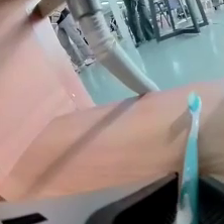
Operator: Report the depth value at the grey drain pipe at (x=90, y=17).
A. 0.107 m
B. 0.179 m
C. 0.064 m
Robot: B
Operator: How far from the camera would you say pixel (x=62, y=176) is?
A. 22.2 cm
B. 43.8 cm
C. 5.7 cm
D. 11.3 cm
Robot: A
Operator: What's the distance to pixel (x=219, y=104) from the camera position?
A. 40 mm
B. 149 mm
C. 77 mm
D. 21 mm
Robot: B
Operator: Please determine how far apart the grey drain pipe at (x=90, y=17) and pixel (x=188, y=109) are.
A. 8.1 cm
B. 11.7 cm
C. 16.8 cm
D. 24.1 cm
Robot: C
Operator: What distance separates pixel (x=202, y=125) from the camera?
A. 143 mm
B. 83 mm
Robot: A
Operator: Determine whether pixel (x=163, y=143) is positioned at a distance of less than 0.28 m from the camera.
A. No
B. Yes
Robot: B
